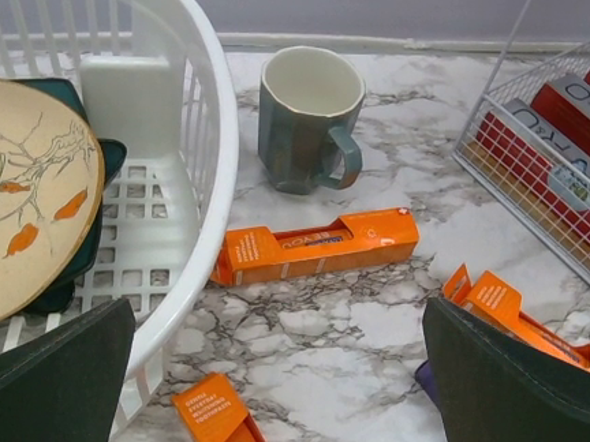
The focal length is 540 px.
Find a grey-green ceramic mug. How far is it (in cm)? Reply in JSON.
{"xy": [312, 93], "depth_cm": 45.0}
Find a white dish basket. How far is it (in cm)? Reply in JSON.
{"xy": [41, 2], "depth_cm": 43.2}
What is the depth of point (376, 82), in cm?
60.6
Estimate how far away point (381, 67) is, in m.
0.623
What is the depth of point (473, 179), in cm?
54.1
